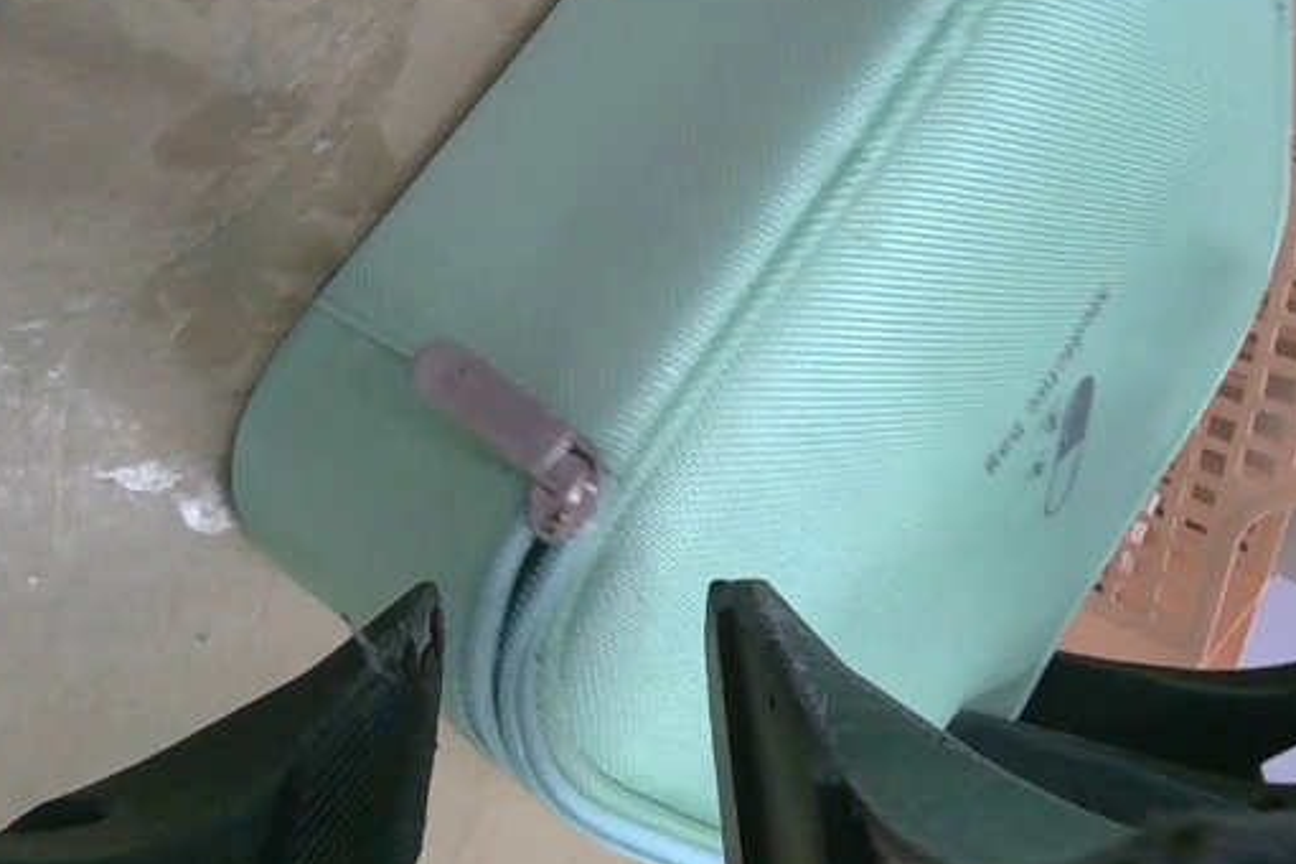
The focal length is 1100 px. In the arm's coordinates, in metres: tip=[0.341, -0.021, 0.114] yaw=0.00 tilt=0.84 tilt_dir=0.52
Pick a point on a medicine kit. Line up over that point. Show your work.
Medicine kit: at (834, 181)
Where the gripper would land: (446, 506)
Gap right in the picture ≈ 0.067 m
Gap up in the picture ≈ 0.044 m
Picture right, in the arm's axes = (cos(yaw), sin(yaw)) = (cos(0.00), sin(0.00)) = (1.000, 0.000)
Picture up, in the arm's axes = (-sin(yaw), cos(yaw)) = (0.000, 1.000)
Move = gap right × picture right + gap up × picture up = 0.067 × (1.000, 0.000) + 0.044 × (0.000, 1.000) = (0.067, 0.044) m
New position = tip + move = (0.341, -0.021) + (0.067, 0.044) = (0.408, 0.023) m
Length of the move = √(0.067² + 0.044²) = 0.080 m
Lined up to begin with (within 0.02 m)? 0.080 ≥ 0.02, so no
